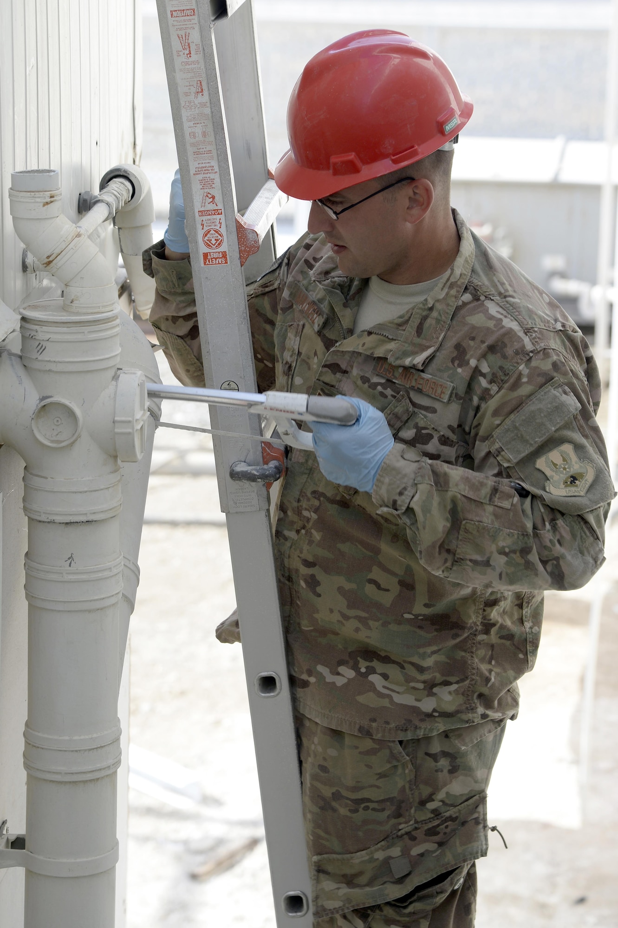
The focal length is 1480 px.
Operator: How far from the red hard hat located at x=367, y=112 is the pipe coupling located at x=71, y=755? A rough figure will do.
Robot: 3 feet
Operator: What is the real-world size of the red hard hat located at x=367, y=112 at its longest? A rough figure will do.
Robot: Around 1 foot long.
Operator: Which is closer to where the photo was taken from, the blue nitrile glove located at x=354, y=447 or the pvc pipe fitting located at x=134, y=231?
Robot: Pretty sure it's the blue nitrile glove.
